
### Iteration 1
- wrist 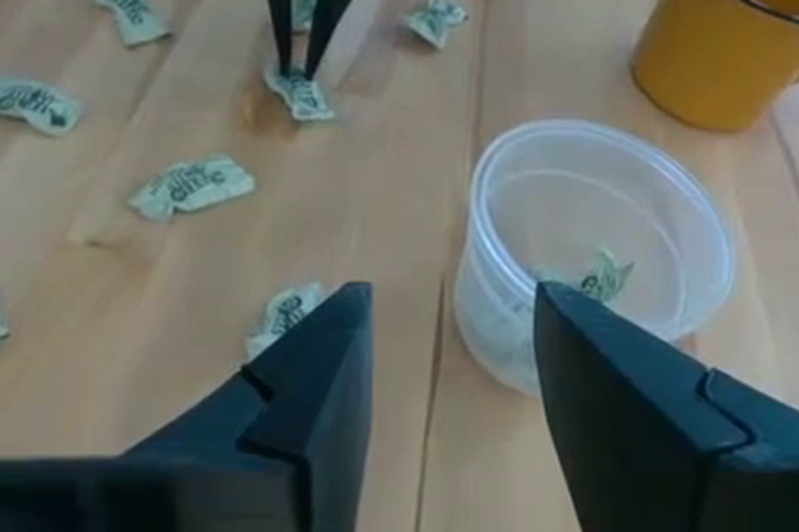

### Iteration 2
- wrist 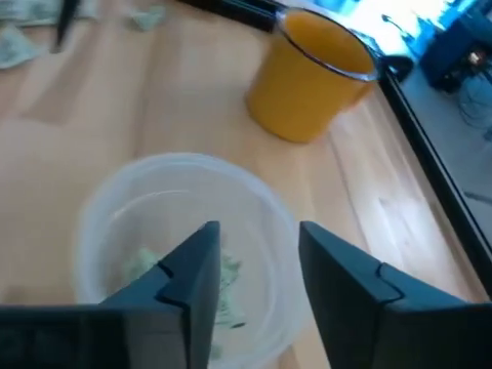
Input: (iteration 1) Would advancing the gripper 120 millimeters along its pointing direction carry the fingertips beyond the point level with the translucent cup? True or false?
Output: false
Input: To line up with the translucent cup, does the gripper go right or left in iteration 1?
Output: right
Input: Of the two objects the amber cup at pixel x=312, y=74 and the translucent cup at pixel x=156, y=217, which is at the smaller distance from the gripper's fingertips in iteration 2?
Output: the translucent cup
